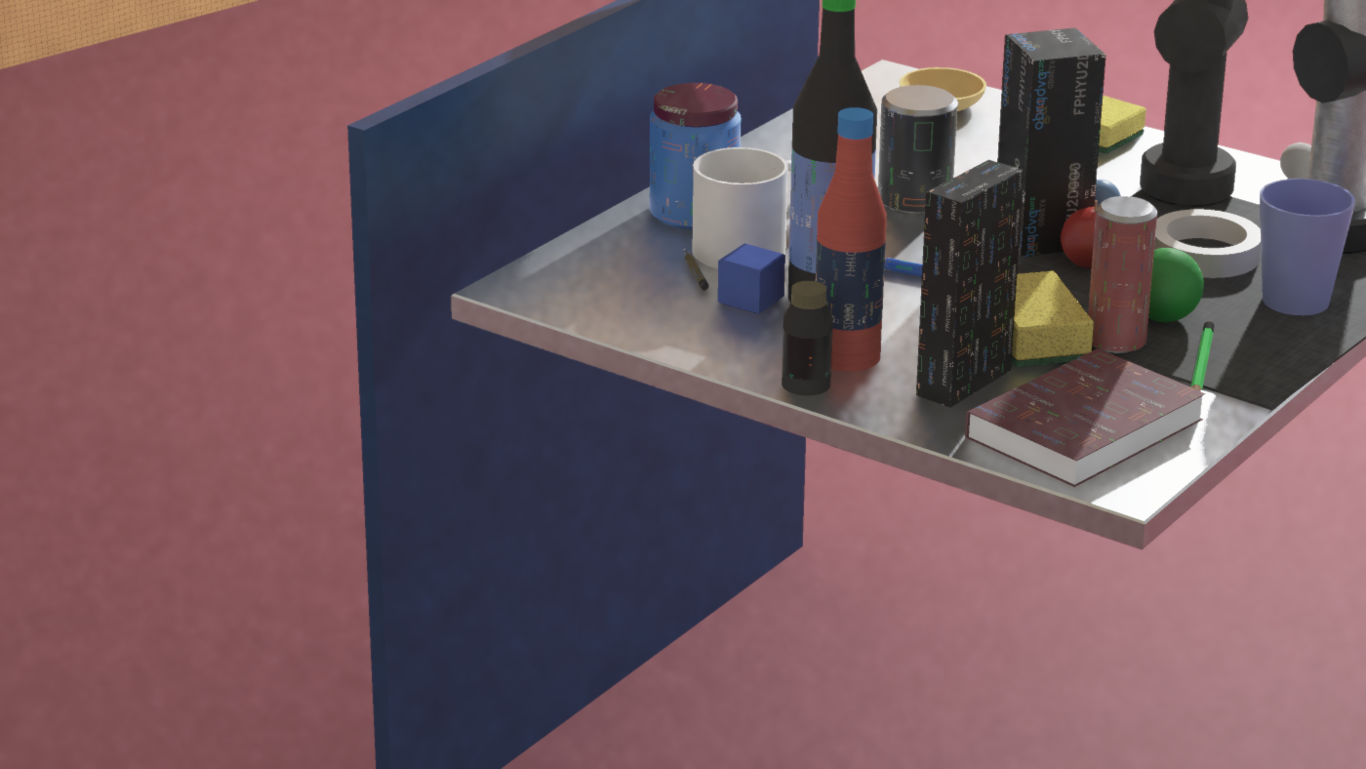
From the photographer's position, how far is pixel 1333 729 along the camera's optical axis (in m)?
3.383

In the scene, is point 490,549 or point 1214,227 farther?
point 490,549

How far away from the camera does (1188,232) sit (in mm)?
2948

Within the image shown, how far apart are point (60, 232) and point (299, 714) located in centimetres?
137.3

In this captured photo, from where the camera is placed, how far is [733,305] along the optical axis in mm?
2812

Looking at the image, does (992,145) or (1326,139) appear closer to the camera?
(1326,139)

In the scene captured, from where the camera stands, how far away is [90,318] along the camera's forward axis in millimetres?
4273

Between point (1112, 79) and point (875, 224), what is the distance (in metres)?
2.559

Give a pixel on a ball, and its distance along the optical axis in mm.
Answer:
[1174,285], 2745 mm

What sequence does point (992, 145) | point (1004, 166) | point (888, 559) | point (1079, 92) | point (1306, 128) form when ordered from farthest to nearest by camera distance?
point (1306, 128) → point (888, 559) → point (992, 145) → point (1079, 92) → point (1004, 166)

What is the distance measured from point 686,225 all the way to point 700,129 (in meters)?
0.100

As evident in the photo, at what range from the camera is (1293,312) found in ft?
9.192

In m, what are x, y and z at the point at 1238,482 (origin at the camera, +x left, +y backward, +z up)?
(-0.703, -3.882, -0.124)

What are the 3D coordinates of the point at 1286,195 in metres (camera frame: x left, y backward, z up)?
(-0.554, -2.820, 0.173)

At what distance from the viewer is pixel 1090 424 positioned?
2.561 meters

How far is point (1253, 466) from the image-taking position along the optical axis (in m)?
3.919

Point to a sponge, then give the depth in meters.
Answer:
(1048, 322), 2.696 meters

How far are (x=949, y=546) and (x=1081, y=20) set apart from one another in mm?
1868

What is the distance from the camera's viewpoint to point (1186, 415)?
8.550 feet
